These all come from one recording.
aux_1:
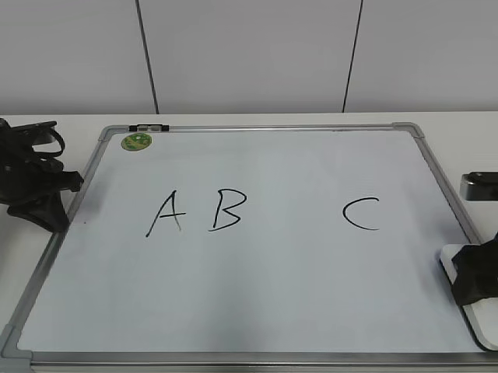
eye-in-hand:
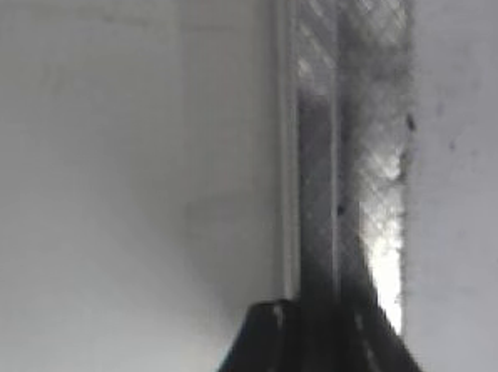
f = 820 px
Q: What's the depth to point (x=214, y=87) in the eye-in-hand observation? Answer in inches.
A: 4.6
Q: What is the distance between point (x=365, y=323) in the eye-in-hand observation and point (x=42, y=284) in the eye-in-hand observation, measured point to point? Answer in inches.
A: 1.9
